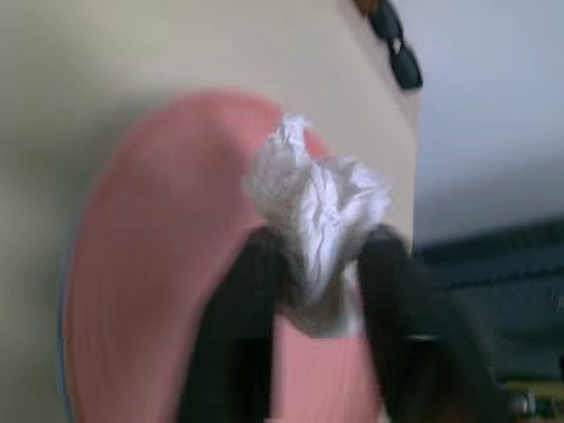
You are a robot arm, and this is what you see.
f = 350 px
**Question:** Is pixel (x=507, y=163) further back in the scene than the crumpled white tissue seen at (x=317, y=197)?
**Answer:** yes

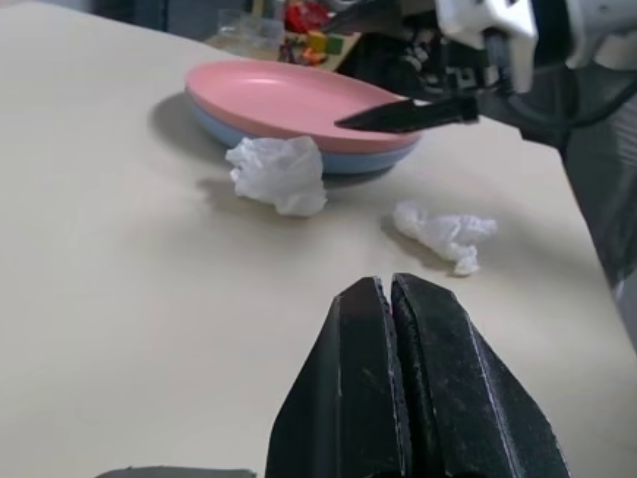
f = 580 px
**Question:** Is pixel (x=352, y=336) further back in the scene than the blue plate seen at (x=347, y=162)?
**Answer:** no

